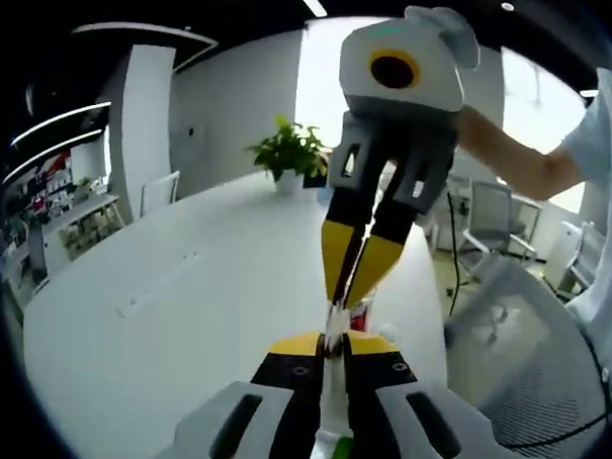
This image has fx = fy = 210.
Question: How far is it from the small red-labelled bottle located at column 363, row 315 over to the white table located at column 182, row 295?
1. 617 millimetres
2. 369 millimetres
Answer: 2.

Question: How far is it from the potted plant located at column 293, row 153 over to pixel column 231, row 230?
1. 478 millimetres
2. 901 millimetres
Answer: 1.

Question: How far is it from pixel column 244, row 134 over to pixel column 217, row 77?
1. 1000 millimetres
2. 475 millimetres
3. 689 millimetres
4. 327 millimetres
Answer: 1.

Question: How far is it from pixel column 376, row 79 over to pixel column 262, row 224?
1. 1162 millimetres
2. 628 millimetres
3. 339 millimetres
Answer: 2.

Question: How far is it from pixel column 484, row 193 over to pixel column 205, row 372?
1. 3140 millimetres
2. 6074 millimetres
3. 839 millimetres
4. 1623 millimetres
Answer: 4.

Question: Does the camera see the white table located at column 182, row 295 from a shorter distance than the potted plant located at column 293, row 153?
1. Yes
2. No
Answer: 1.

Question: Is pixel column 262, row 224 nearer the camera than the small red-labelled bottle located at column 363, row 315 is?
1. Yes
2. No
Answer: 2.

